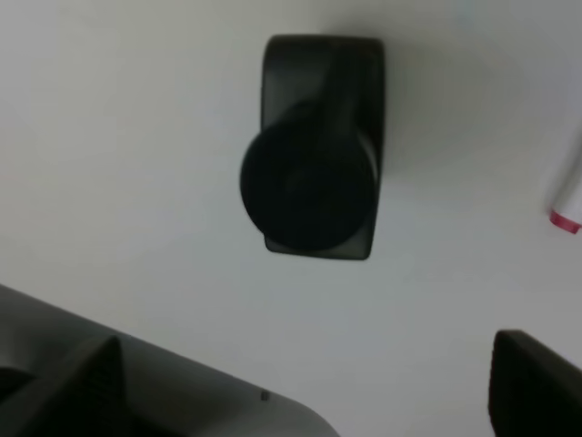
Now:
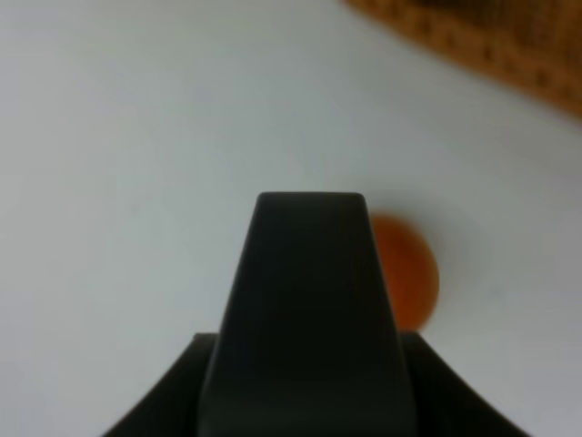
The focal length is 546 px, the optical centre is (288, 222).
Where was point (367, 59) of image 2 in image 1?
out of view
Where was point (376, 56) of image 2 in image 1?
out of view
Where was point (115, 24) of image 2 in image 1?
out of view
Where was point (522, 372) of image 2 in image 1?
out of view
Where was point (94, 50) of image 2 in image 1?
out of view
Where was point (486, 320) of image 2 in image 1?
out of view
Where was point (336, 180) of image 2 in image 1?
out of view
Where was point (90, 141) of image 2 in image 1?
out of view
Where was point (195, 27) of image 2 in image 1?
out of view
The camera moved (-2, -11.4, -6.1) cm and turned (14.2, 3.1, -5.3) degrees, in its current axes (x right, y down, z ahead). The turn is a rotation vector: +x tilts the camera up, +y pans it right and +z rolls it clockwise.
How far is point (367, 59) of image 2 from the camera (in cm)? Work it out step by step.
Same point in image 1: out of view, so can't triangulate
Depth by eye ≈ 31.6 cm
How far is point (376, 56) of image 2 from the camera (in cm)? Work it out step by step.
Same point in image 1: out of view, so can't triangulate
Depth by eye ≈ 31.6 cm
